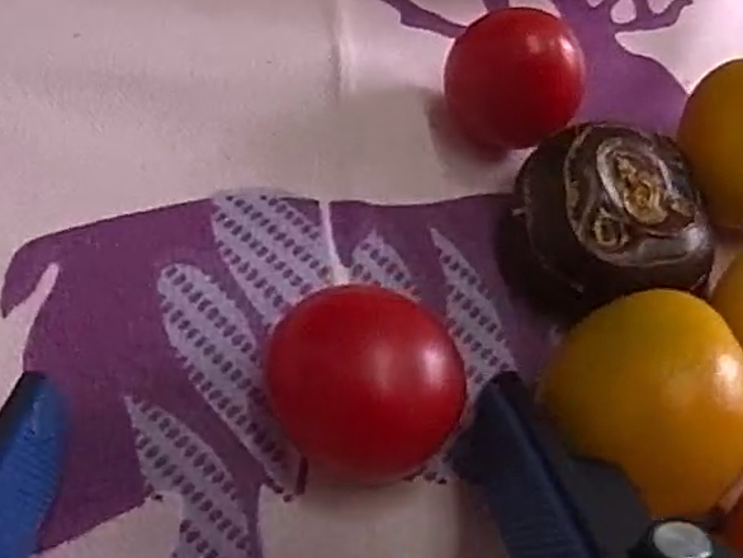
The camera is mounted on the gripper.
Looking at this photo, what's the depth of the red tomato near (367, 386) in centimeters? No need to be exact. Answer in JSON.
Answer:
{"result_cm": 11}
is the red tomato near (367, 386) thinner than 4.1 centimetres across
Answer in JSON.
Answer:
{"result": true}
